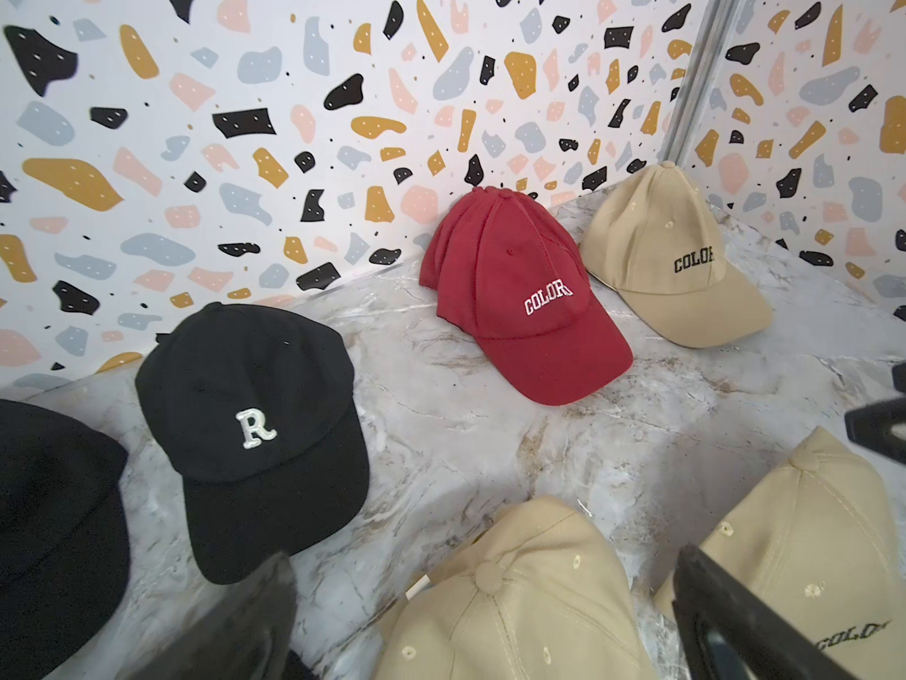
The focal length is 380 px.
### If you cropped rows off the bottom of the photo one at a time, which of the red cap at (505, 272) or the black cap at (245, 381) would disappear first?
the black cap

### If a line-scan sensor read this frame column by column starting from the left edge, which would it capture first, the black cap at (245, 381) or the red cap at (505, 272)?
the black cap

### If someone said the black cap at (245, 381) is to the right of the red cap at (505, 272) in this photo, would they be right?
no

